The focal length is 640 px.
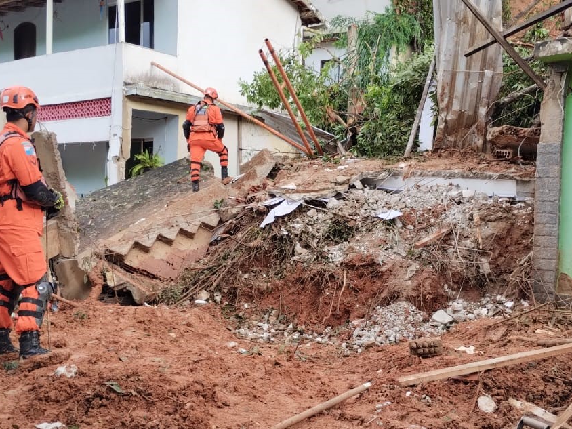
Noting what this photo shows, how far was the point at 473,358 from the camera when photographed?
468cm

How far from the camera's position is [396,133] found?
9.85 m

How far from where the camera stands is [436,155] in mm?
8881

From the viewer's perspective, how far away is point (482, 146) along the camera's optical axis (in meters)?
8.68

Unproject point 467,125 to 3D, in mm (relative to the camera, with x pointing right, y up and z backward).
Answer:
(2508, 1224, -8721)

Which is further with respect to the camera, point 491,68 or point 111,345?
point 491,68

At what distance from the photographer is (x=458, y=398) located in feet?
13.6

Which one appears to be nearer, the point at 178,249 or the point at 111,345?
the point at 111,345

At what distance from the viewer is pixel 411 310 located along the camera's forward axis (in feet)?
20.2

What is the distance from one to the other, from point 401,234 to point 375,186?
1.54 meters

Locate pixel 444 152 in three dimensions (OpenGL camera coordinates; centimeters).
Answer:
(222, 86, -886)

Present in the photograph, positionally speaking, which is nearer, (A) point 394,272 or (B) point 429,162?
(A) point 394,272

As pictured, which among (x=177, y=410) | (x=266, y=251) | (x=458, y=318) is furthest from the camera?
(x=266, y=251)

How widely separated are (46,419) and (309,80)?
9.91 m

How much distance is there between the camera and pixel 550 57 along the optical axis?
19.2 feet

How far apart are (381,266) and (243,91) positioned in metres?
7.85

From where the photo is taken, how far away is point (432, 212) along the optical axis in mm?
7222

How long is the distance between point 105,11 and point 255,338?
11179mm

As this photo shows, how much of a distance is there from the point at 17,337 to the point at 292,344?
2.36m

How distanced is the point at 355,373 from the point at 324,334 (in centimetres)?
131

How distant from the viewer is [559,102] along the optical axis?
6.06 meters

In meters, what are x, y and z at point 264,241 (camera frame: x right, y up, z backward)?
(-0.25, -0.32, -7.60)

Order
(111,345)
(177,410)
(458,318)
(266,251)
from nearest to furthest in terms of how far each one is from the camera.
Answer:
1. (177,410)
2. (111,345)
3. (458,318)
4. (266,251)
